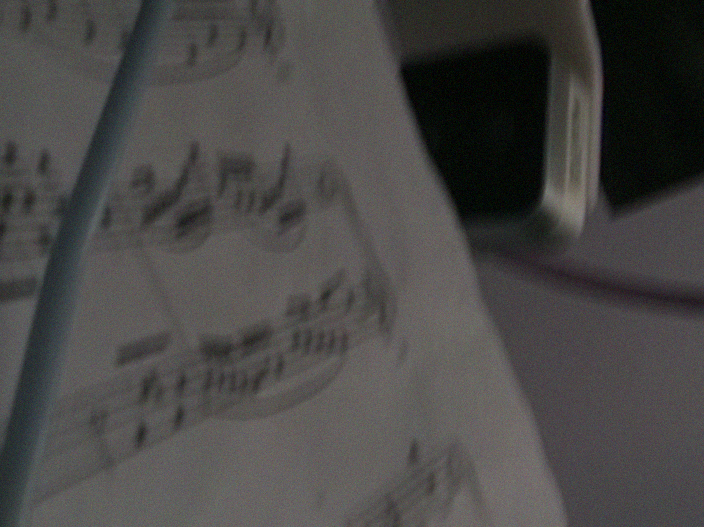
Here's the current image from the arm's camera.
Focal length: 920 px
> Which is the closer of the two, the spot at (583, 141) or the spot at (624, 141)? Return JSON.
{"value": "spot at (583, 141)"}
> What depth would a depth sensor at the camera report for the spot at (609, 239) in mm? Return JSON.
{"value_mm": 614}
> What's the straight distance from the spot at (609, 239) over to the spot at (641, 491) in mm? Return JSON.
{"value_mm": 166}
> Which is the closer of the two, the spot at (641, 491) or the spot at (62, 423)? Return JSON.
{"value": "spot at (62, 423)"}
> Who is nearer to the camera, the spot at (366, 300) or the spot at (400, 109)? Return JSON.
{"value": "spot at (366, 300)"}
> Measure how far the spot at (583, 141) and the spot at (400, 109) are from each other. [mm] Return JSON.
{"value_mm": 53}
